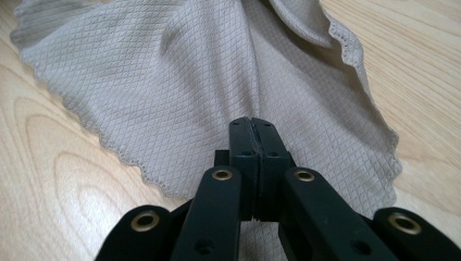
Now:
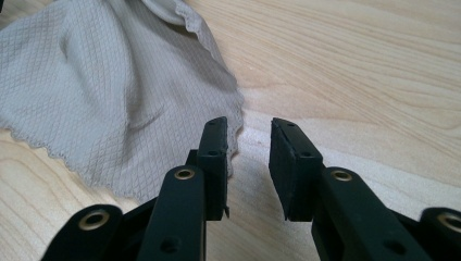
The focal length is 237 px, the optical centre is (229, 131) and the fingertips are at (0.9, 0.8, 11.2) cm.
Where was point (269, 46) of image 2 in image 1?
[420, 101]
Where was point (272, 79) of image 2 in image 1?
[427, 151]
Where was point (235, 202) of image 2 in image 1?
out of view
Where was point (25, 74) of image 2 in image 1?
[117, 62]
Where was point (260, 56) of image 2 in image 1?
[409, 112]
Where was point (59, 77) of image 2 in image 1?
[155, 75]
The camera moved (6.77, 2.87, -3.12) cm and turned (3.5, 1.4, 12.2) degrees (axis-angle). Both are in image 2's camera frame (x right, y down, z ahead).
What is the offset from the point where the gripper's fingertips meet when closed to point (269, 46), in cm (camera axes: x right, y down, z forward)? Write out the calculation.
Match in image 1: (420, 101)
Lens distortion: small
With the camera's turn undone = (420, 101) rotated by (-3.5, -1.4, -12.2) degrees = (400, 78)
Disparity in x = 400 - 269 = 131 px
Pixels from centre = 400 - 229 = 171 px
Depth = (focal length * move right - pixels from centre * move ahead) / disparity = (237 * 6.77 - 171 * (-3.12)) / 131 = (1604.49 - (-533.52)) / 131 = 2138.01 / 131 = 16.3 cm
Right of the camera = (x - centre x) * depth / focal length = (269 - 229) * 16.3 / 237 = 2.8 cm
Down from the camera = (y - centre y) * depth / focal length = (46 - 131) * 16.3 / 237 = -5.8 cm
From the fingertips = (right, down, depth) - fingertips = (2.8, -5.8, 16.3) - (0.9, 0.8, 11.2) = (1.9, -6.6, 5.1) cm
Would closing now pinch that exact spot? no
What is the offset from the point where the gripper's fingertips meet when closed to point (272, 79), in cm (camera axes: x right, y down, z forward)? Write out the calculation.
Match in image 1: (427, 151)
Lens distortion: small
With the camera's turn undone = (427, 151) rotated by (-3.5, -1.4, -12.2) degrees = (419, 124)
Disparity in x = 419 - 272 = 147 px
Pixels from centre = 419 - 229 = 190 px
Depth = (focal length * move right - pixels from centre * move ahead) / disparity = (237 * 6.77 - 190 * (-3.12)) / 147 = (1604.49 - (-592.8)) / 147 = 2197.29 / 147 = 14.9 cm
Right of the camera = (x - centre x) * depth / focal length = (272 - 229) * 14.9 / 237 = 2.7 cm
Down from the camera = (y - centre y) * depth / focal length = (79 - 131) * 14.9 / 237 = -3.3 cm
From the fingertips = (right, down, depth) - fingertips = (2.7, -3.3, 14.9) - (0.9, 0.8, 11.2) = (1.8, -4.1, 3.7) cm
Would closing now pinch that exact spot? no
